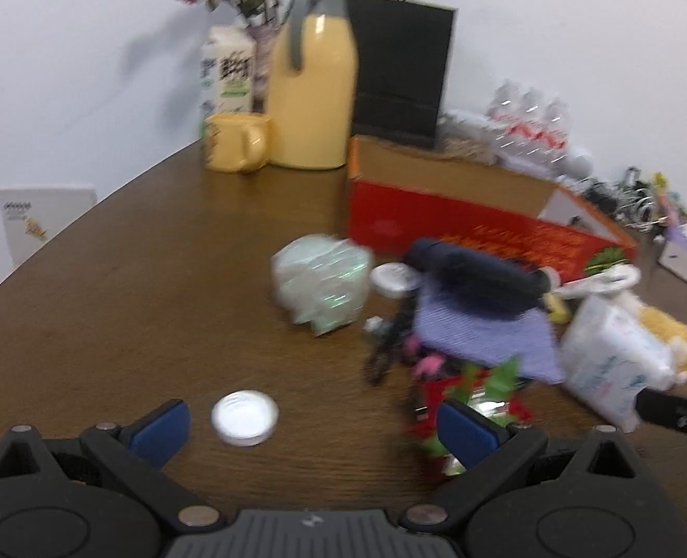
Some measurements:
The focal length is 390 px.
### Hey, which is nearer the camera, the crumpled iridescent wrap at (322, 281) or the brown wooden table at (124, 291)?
the crumpled iridescent wrap

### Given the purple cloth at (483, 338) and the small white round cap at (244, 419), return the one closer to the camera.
the small white round cap

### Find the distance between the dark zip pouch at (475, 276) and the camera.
21.9 centimetres

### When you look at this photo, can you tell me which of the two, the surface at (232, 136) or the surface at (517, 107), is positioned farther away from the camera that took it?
the surface at (517, 107)

